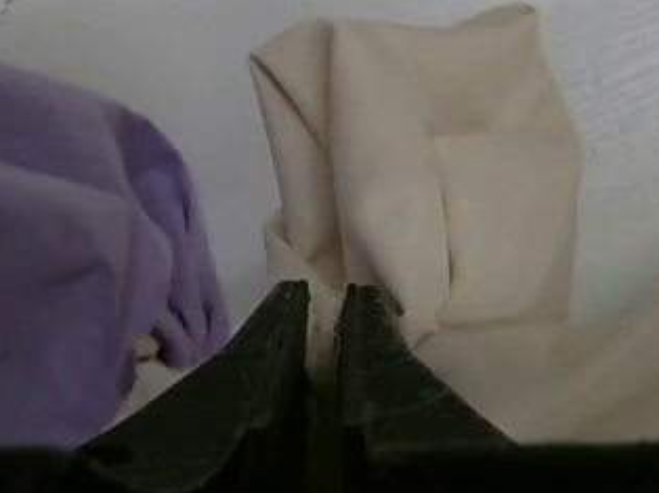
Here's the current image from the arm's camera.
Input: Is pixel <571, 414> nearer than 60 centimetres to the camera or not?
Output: Yes.
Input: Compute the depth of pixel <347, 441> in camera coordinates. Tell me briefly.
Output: I'd say 7.9 centimetres.
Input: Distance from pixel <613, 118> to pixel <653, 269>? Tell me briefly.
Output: ~7.1 centimetres
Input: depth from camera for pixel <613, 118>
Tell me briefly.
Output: Roughly 36.8 centimetres.
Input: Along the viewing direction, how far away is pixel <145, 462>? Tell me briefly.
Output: I'd estimate 7.3 centimetres.
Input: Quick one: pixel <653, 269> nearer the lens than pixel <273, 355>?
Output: No.
